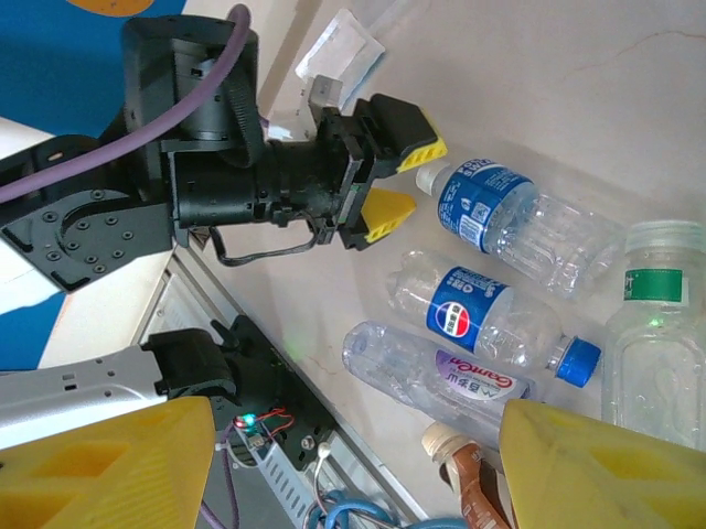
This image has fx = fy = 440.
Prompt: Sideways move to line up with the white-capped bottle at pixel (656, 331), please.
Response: Something like 168 mm to the right.

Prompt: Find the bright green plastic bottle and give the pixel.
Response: This photo doesn't show any bright green plastic bottle.

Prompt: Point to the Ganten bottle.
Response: (441, 375)

